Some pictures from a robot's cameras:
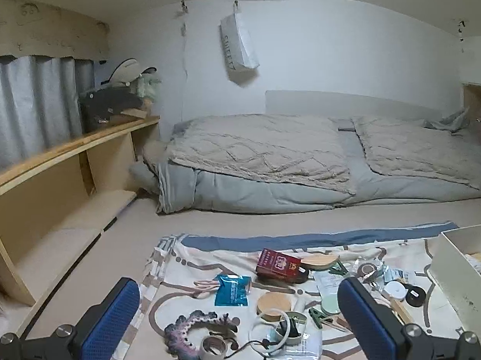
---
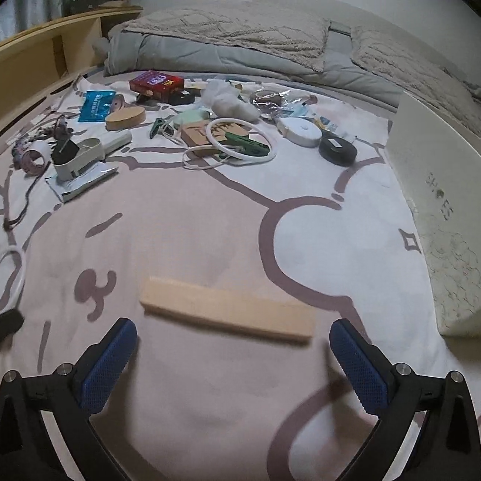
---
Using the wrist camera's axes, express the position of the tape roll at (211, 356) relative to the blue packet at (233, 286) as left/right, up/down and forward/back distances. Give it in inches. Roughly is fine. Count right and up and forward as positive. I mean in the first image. -1, -3, -5
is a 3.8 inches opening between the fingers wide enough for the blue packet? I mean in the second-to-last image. yes
